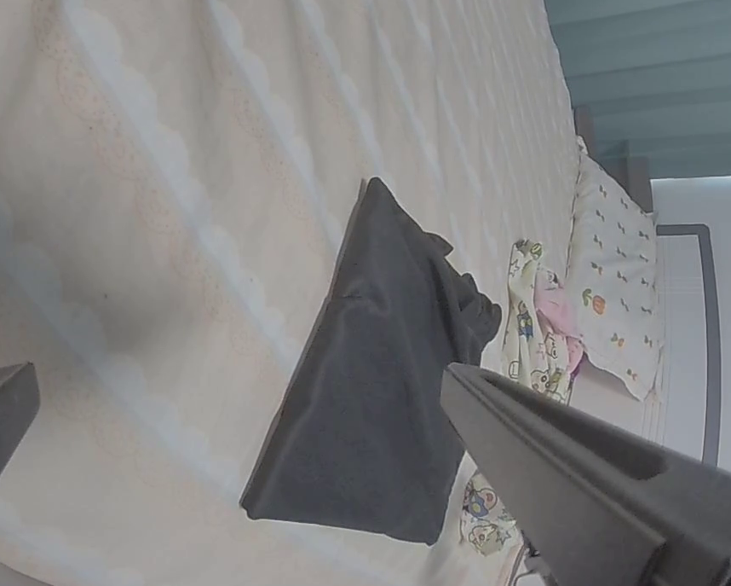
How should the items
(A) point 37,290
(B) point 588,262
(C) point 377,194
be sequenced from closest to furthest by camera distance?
1. (A) point 37,290
2. (C) point 377,194
3. (B) point 588,262

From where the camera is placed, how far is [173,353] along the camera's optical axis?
7.35 inches

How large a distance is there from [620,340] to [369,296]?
1.122 meters

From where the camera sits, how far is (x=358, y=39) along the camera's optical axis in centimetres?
28.4

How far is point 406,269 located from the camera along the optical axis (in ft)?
1.034

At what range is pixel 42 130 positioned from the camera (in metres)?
0.118

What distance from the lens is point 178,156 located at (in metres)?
0.172

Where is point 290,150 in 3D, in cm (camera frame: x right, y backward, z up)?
(-4.0, -23.7, 7.8)

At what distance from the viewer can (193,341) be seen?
196 millimetres

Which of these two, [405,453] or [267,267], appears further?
[405,453]

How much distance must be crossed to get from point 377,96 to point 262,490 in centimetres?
27.0

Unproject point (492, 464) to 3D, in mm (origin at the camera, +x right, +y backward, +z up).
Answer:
(26, -91, -34)

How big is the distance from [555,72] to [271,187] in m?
1.204

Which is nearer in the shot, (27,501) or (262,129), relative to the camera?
(27,501)

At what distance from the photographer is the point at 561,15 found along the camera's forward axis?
4.478 ft

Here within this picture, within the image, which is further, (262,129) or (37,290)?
(262,129)

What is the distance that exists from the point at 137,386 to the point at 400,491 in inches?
10.94

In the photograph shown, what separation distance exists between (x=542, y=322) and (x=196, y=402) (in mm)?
592

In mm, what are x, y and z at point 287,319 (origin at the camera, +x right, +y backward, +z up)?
(-43, -253, -16)

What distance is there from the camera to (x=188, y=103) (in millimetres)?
171

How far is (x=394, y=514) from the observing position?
0.389 metres

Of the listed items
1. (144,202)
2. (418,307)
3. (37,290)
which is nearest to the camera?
(37,290)

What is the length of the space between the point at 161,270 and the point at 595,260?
1265mm
